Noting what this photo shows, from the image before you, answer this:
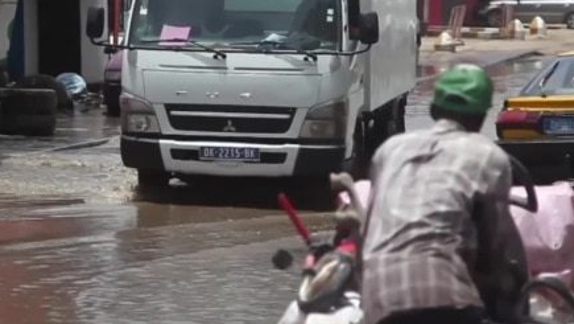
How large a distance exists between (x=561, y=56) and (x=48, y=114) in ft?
26.7

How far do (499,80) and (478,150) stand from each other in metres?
31.4

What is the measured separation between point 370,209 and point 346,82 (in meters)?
10.8

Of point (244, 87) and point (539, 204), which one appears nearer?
point (539, 204)

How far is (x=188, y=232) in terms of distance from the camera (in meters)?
14.6

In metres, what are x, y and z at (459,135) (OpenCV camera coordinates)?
(0.52, -0.08, 5.42)

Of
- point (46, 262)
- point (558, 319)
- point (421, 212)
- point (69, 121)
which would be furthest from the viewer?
point (69, 121)

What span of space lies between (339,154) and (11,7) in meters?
14.9

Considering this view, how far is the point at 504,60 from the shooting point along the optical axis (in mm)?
43419

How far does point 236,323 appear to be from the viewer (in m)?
10.7

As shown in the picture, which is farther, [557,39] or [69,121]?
[557,39]

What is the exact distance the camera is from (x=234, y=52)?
52.5ft

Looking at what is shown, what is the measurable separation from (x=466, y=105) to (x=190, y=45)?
418 inches

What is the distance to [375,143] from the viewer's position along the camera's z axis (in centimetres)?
1986

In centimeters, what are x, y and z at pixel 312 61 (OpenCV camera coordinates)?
(22, -90, 1602)

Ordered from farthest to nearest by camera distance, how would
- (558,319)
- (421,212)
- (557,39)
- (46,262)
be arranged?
(557,39) > (46,262) > (558,319) > (421,212)

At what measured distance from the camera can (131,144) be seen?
16.3m

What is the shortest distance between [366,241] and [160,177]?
12.0m

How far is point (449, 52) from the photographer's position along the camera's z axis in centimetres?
4671

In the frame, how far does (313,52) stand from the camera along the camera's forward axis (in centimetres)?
1605

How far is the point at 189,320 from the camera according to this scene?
35.2 feet

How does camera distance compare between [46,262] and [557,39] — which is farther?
[557,39]

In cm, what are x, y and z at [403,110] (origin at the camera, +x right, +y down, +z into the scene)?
(146, -65, 2256)
